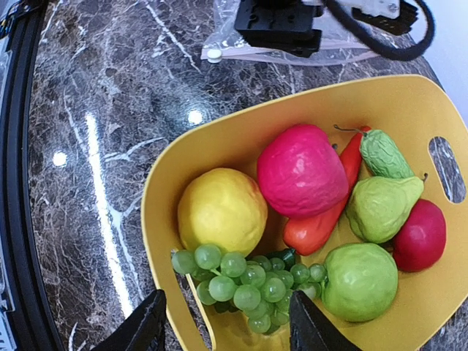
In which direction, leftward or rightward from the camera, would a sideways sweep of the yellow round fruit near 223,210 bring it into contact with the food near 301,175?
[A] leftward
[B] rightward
[B]
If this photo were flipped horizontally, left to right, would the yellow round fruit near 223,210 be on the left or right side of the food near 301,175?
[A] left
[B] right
[B]
